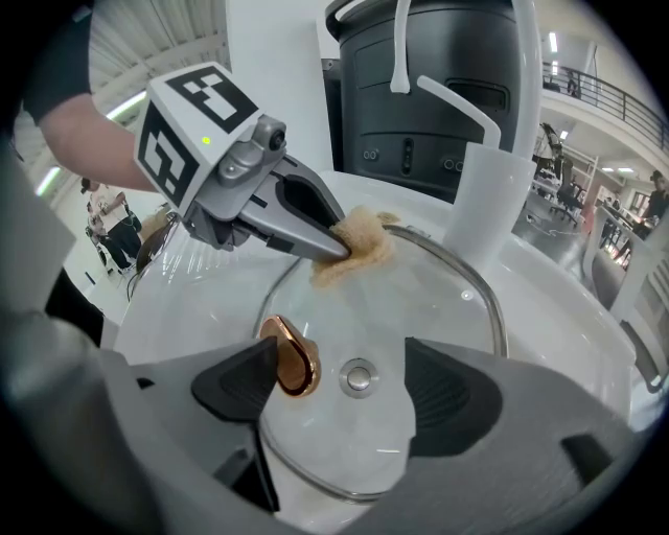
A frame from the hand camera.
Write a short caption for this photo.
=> Robot gripper scrubbing a glass lid
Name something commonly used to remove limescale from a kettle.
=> White vinegar
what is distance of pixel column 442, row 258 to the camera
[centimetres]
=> It's roughly 13.4 centimetres from the lens.
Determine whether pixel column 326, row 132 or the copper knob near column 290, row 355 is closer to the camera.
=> Closer: the copper knob near column 290, row 355
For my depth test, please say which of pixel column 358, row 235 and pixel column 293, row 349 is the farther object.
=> Pixel column 358, row 235 is more distant.
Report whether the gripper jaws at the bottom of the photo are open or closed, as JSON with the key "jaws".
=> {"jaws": "open"}
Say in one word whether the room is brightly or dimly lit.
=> Brightly
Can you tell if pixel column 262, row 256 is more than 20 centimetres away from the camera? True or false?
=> True.
